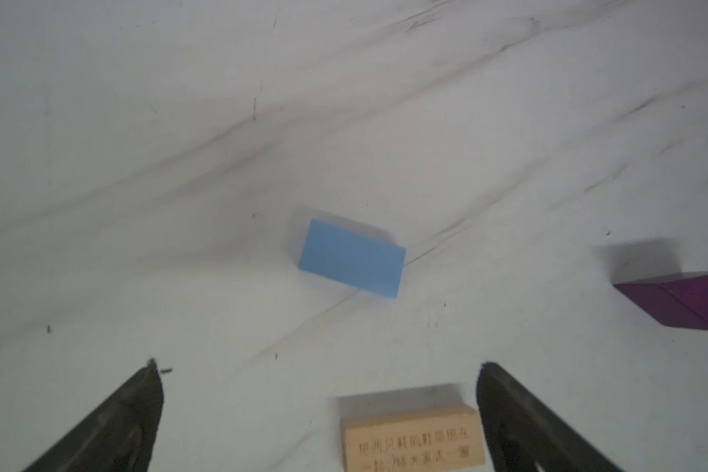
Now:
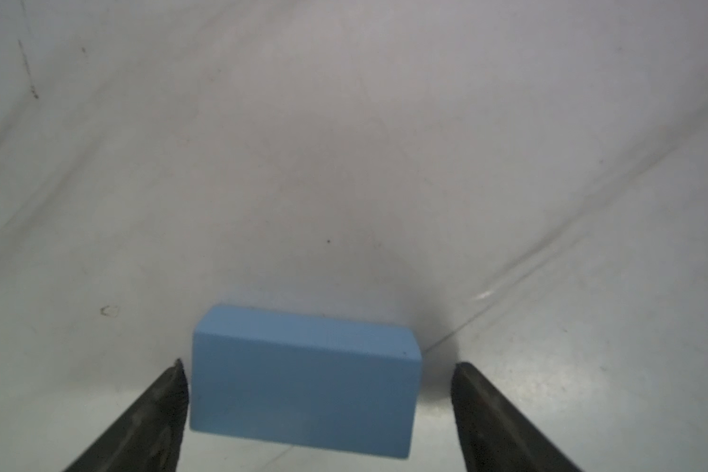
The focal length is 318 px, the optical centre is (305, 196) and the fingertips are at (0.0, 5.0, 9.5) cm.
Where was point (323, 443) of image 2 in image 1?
[359, 285]
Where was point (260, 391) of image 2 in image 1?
[336, 250]
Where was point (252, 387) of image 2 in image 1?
[333, 247]
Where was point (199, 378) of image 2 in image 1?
[308, 244]
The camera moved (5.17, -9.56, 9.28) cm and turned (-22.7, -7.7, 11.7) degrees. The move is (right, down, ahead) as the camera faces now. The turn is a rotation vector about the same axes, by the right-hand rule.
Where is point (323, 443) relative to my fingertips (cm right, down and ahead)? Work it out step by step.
In image 1: (359, 285)
Lens distortion: small
With the camera's turn undone = (359, 285) rotated by (22.7, 7.7, -11.7) degrees = (407, 141)
Parallax in y = 141 - 443 = -302 px
Pixels from centre = 141 - 196 = -55 px
Depth = (focal length * move down - pixels from centre * move ahead) / parallax = (318 * (-9.56) - (-55) * 9.28) / (-302) = (-3040.08 - (-510.4)) / (-302) = -2529.68 / (-302) = 8.4 cm
Right of the camera ≈ 0.5 cm
Down from the camera ≈ 6.1 cm
Offset = (right, down, depth) - fingertips = (0.5, 6.1, 8.4) - (0.0, 5.0, 9.5) = (0.5, 1.1, -1.1) cm
Between the fingers? yes
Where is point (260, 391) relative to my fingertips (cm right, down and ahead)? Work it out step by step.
In image 1: (336, 250)
Lens distortion: small
With the camera's turn undone = (336, 250) rotated by (22.7, 7.7, -11.7) degrees = (379, 110)
Parallax in y = 110 - 391 = -281 px
Pixels from centre = 110 - 196 = -86 px
Depth = (focal length * move down - pixels from centre * move ahead) / parallax = (318 * (-9.56) - (-86) * 9.28) / (-281) = (-3040.08 - (-798.08)) / (-281) = -2242 / (-281) = 8.0 cm
Right of the camera ≈ -1.1 cm
Down from the camera ≈ 4.6 cm
Offset = (right, down, depth) - fingertips = (-1.1, 4.6, 8.0) - (0.0, 5.0, 9.5) = (-1.1, -0.4, -1.5) cm
Between the fingers? maybe
